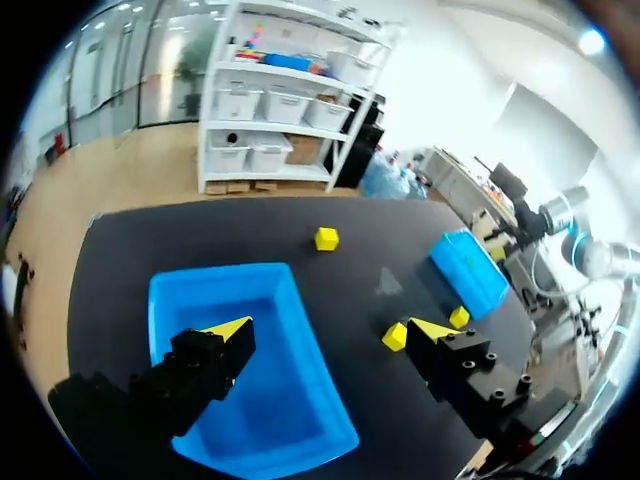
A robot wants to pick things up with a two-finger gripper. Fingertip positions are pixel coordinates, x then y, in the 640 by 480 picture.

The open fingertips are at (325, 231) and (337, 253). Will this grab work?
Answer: Yes

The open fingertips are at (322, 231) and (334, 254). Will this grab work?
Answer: Yes

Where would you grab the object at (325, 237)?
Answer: [[310, 249], [342, 246]]

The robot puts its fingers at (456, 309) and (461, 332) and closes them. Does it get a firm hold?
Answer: Yes

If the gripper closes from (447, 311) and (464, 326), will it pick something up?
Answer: Yes

